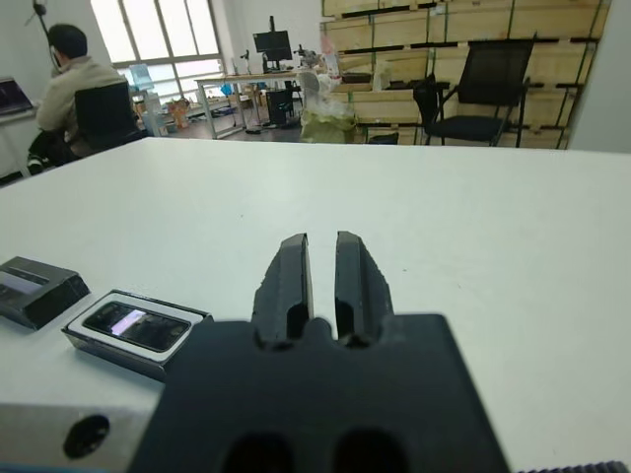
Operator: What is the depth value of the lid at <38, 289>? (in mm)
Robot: Approx. 256 mm
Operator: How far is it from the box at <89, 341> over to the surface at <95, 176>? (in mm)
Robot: Approx. 582 mm
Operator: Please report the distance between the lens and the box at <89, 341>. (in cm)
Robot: Approx. 20.7 cm
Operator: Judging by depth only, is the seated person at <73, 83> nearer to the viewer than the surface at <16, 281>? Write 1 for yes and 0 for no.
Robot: 0
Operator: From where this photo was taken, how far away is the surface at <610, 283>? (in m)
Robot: Approx. 0.239 m
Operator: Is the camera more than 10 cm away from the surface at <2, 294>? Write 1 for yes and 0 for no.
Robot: 1
